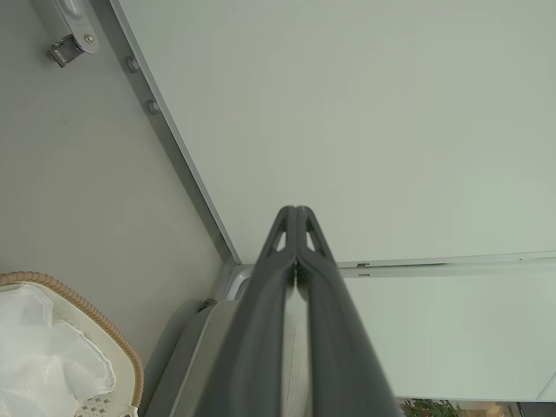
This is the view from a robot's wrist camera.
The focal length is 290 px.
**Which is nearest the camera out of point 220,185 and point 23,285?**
Point 23,285

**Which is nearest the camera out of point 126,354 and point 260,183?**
Point 126,354

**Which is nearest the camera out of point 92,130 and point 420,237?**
Point 92,130

